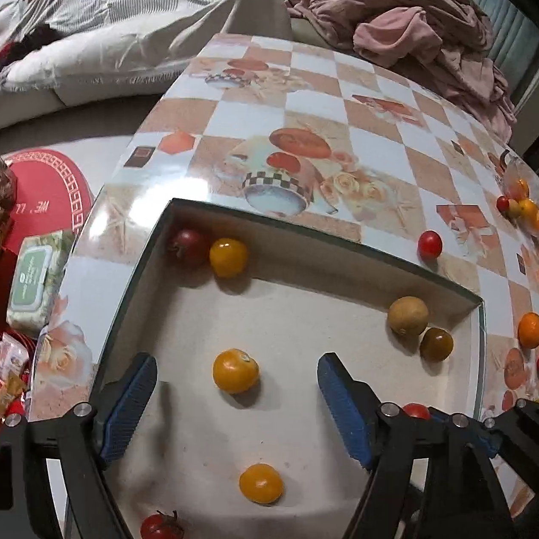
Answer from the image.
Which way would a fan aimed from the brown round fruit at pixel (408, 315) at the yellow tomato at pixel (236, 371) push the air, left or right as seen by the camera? Left
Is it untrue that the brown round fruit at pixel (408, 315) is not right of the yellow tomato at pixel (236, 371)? Yes
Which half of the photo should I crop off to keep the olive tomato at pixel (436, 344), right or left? Left
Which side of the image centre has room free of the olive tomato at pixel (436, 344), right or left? Left
